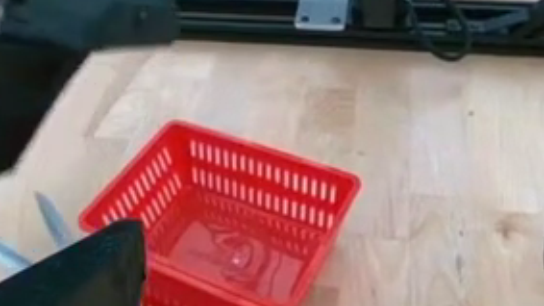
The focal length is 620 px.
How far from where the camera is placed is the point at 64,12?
8.67 inches

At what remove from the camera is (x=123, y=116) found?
56.1 cm

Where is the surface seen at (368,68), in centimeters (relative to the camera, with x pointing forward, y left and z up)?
(59.6, -9.3, 8.2)

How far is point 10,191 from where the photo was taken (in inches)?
19.73

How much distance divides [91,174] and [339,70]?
248 mm

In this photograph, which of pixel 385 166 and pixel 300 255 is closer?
pixel 300 255

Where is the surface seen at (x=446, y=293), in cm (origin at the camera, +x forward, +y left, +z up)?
(41.0, -11.5, -9.2)

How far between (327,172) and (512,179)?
0.530 ft

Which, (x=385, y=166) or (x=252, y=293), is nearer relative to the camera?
(x=252, y=293)

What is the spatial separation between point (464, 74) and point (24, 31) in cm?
44.7

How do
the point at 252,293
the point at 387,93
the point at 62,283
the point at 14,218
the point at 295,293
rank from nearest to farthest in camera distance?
the point at 62,283 < the point at 295,293 < the point at 252,293 < the point at 14,218 < the point at 387,93

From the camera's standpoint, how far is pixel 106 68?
2.028 ft

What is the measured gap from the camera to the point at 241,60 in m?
0.61

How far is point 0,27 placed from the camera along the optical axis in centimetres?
23.4

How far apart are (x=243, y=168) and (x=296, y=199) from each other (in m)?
0.04

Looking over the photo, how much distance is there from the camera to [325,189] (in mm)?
427

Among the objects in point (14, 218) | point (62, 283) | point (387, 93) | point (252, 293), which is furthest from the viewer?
point (387, 93)

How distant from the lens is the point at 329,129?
53.3 centimetres

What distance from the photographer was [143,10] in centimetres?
23.8

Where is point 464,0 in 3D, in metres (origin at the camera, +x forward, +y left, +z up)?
(0.643, -0.202, 0.160)

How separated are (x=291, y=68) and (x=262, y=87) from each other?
4.0 cm

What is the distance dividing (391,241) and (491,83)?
21.3 centimetres
